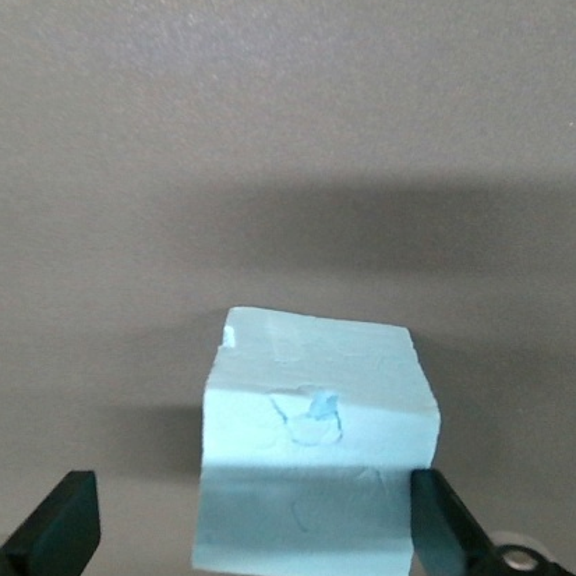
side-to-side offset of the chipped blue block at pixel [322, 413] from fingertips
0.018 metres right
